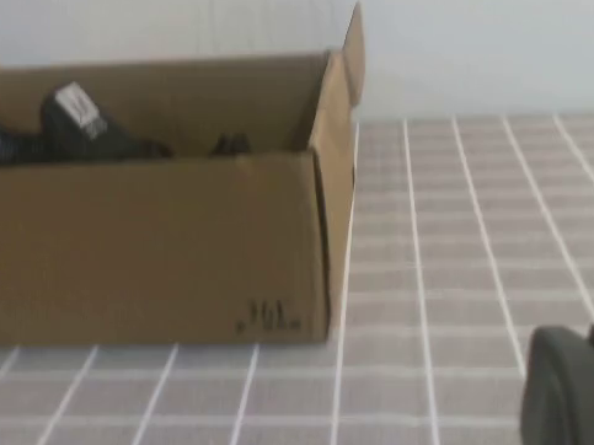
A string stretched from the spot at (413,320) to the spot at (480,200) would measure 18cm.
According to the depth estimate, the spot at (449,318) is 44cm from the camera.
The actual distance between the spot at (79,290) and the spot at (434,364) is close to 20cm.
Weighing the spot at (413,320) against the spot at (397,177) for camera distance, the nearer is the spot at (413,320).
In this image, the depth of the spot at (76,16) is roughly 73cm.
